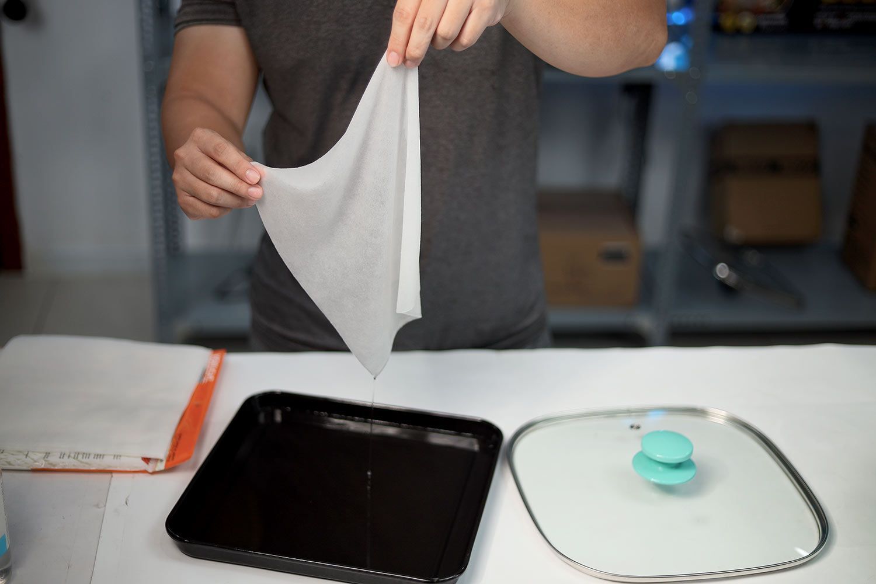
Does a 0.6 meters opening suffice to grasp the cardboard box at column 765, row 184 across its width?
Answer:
yes
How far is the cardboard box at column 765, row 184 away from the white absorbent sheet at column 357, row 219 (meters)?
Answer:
2.04 meters
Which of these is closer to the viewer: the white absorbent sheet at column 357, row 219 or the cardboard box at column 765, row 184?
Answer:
the white absorbent sheet
